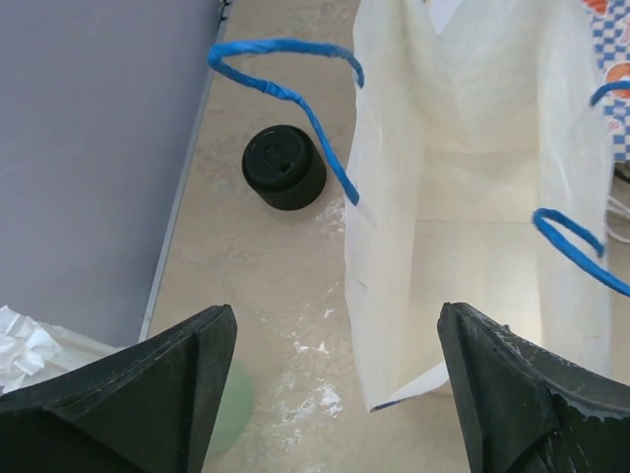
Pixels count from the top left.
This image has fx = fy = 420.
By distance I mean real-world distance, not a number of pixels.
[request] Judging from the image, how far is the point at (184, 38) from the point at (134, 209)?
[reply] roughly 26.2 cm
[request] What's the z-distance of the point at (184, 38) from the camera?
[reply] roughly 62.9 cm
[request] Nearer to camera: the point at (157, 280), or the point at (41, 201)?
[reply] the point at (41, 201)
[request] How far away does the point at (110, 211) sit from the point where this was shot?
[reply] roughly 52.3 cm
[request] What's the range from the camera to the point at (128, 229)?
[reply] roughly 55.0 cm
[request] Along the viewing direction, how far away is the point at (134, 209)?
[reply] roughly 55.8 cm
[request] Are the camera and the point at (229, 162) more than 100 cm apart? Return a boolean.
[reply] false
